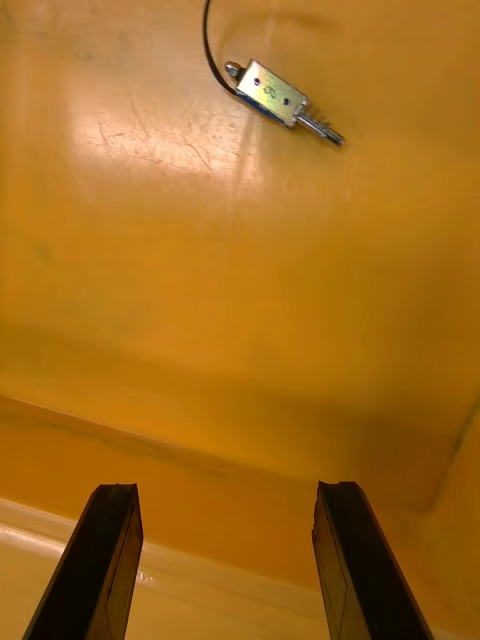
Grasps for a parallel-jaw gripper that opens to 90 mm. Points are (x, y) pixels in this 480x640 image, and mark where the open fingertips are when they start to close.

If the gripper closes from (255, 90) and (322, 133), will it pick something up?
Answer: No

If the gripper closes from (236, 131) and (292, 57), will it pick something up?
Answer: Yes

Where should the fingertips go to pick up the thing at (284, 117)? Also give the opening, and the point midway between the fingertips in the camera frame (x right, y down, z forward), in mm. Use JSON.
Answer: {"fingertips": [[264, 146], [311, 70]], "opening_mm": 37, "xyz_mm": [26, -91, 177]}

